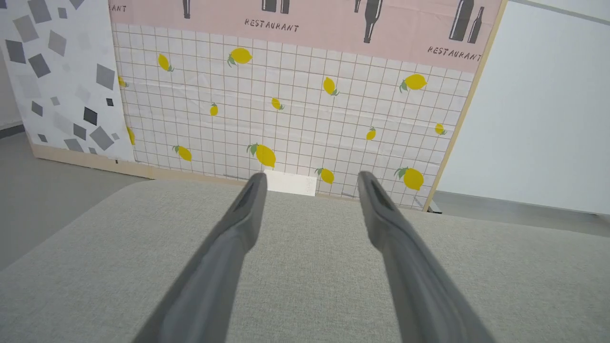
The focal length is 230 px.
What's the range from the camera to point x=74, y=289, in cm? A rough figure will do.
Close to 22 cm.
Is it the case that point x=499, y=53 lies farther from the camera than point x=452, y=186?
nope
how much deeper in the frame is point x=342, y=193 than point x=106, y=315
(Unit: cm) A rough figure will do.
Around 77 cm deeper.
